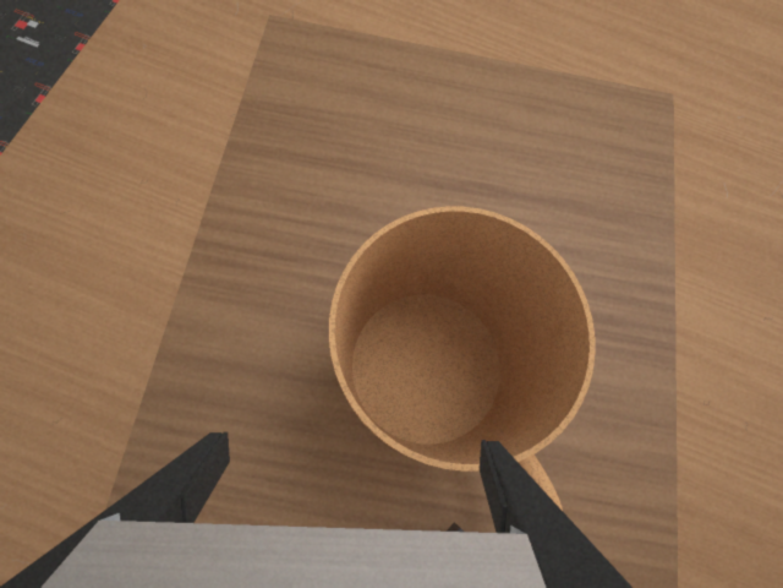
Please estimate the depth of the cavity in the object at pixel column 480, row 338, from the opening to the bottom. Approximately 9.4 centimetres.
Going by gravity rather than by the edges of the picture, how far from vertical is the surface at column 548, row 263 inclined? Approximately 0°.
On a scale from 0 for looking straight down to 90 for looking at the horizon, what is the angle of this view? Approximately 17°.
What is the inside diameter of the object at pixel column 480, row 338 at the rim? Approximately 9.1 centimetres.
